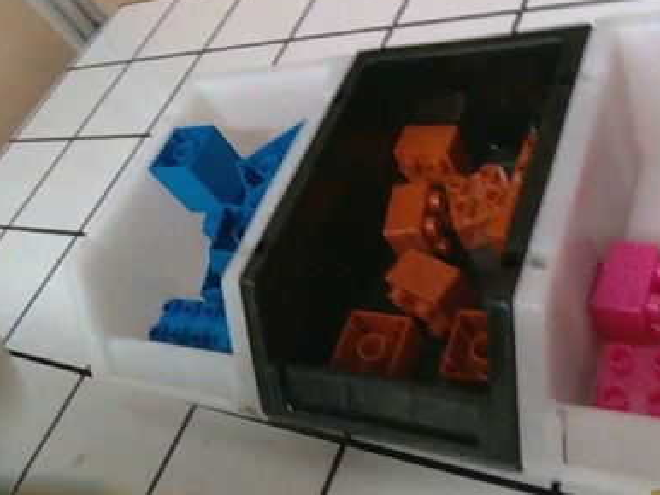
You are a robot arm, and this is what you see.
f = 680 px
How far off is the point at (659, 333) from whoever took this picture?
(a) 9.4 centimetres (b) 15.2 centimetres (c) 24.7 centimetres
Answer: c
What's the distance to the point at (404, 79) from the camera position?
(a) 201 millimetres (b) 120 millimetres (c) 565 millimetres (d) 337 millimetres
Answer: d
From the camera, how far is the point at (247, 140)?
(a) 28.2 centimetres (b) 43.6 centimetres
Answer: b
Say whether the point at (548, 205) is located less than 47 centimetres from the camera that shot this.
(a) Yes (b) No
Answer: a
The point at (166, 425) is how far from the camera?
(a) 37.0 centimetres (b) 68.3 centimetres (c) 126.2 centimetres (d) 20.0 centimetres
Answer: a
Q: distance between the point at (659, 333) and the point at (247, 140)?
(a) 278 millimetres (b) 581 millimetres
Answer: a
